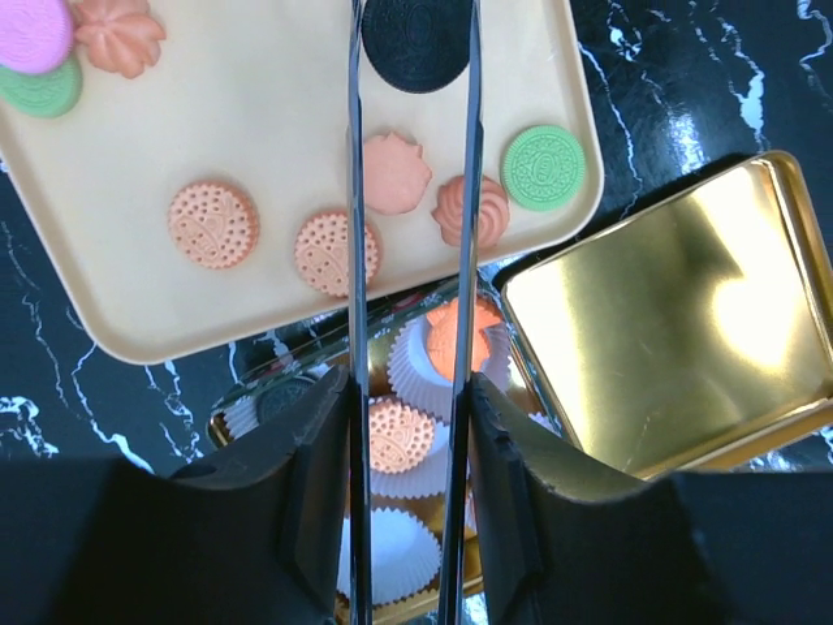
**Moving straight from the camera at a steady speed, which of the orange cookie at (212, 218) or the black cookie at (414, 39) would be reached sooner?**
The black cookie

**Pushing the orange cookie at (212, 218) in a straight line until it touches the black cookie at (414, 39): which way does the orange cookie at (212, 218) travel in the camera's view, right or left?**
Right

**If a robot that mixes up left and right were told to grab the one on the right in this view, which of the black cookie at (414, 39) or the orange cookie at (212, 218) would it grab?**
The orange cookie

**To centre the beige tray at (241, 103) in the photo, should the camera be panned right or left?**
Left

